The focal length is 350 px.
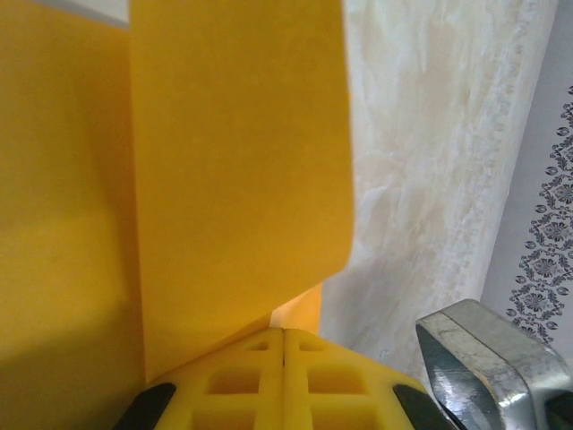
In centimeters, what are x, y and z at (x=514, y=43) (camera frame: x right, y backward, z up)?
(19.0, -28.3, 14.2)

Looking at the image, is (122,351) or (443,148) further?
(443,148)

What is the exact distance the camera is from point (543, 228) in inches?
21.27

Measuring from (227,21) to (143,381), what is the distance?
0.221ft

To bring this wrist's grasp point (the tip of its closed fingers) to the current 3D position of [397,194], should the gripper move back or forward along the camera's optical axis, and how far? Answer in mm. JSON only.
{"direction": "forward", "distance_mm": 56}

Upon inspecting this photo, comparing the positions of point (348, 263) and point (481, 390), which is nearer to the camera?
point (481, 390)

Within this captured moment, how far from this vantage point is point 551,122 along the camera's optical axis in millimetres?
520

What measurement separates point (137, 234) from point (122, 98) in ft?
0.071

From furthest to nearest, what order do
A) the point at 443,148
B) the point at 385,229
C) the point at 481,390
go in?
the point at 443,148 > the point at 385,229 > the point at 481,390

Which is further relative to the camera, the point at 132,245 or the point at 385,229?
the point at 385,229

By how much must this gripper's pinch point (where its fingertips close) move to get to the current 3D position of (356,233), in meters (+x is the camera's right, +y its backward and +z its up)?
(0.026, -0.032, 0.029)

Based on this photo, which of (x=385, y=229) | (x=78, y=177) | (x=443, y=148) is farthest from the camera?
(x=443, y=148)

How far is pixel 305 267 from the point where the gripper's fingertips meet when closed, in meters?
0.022

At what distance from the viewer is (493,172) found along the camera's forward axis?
35.2 centimetres

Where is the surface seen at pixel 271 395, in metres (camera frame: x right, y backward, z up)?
(-0.002, -0.061, -0.031)

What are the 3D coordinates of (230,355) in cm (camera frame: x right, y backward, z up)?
(-1.1, -7.5, -2.9)

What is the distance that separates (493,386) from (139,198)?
99 millimetres

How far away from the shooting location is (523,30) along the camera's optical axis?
0.980 feet

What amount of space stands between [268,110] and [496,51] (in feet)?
0.791

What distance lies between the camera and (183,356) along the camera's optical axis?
0.072 meters

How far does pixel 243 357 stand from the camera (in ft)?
0.244

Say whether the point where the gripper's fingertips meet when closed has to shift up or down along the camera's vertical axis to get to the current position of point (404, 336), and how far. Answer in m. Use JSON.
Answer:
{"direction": "down", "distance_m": 0.038}

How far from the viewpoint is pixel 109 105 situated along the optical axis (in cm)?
5.1

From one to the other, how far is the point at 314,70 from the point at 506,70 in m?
0.278

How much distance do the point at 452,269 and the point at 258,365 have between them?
10.48 inches

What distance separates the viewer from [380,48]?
0.353 ft

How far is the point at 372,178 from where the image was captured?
0.412 feet
